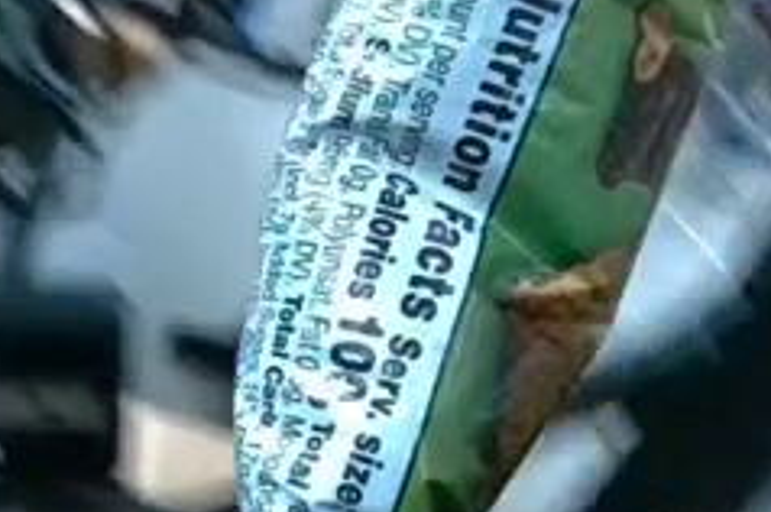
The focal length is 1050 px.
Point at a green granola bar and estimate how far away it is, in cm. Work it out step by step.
Position in the image: (497, 163)
Endpoints: (263, 254), (577, 377)
Apparent size = sqrt((577 - 263)**2 + (377 - 254)**2) = 337 px
Actual size ~ 2.8 cm
Distance = focal length * actual size / apparent size = 1050 * 2.8 / 337 = 8.7 cm
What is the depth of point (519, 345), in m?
0.083
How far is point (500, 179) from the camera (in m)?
0.082
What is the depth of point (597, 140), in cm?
8.2
